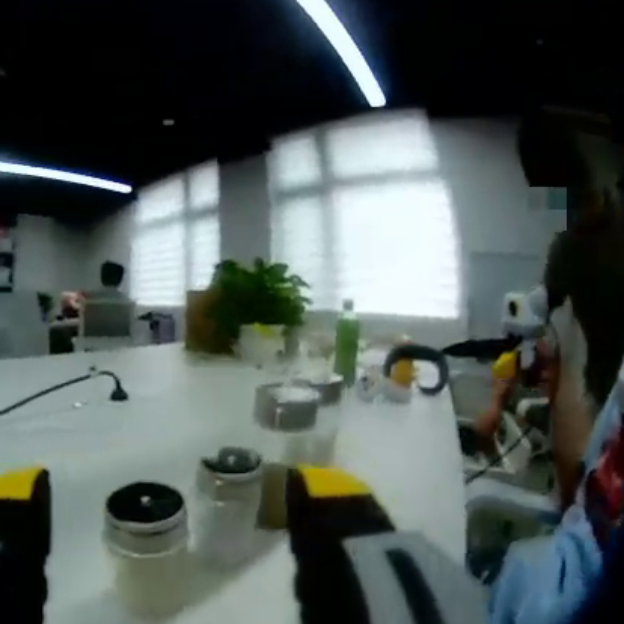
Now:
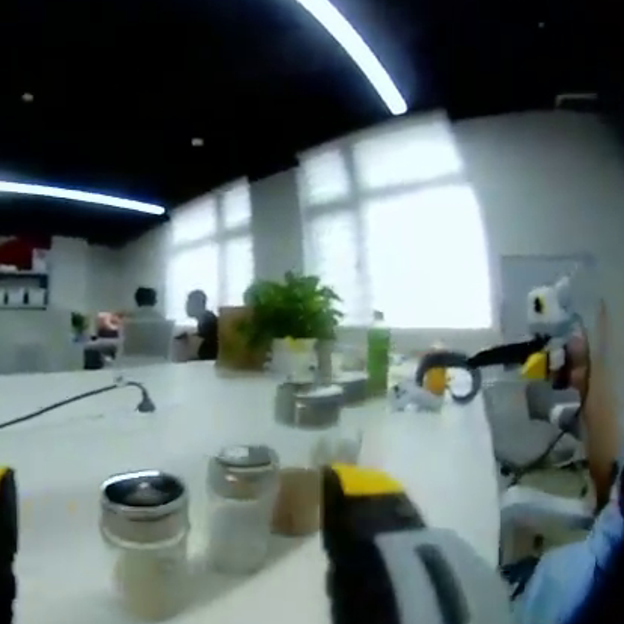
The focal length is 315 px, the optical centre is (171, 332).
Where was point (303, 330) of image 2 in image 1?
[271, 317]
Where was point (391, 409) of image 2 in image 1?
[358, 401]
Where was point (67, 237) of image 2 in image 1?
[32, 215]
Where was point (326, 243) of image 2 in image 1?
[295, 228]
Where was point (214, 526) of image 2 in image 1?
[205, 527]
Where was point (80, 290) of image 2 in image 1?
[45, 269]
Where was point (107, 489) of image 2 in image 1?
[109, 502]
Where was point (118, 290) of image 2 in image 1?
[83, 269]
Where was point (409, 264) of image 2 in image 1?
[377, 253]
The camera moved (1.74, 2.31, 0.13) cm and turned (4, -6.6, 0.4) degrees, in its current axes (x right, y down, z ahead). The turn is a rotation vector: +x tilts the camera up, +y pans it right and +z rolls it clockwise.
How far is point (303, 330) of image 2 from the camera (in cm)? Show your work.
Match in image 1: (271, 317)
Lens distortion: too large to triangulate
Estimated depth ≈ 102.4 cm
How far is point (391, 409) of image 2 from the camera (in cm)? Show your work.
Match in image 1: (358, 401)
Lens distortion: too large to triangulate
Estimated depth ≈ 54.5 cm
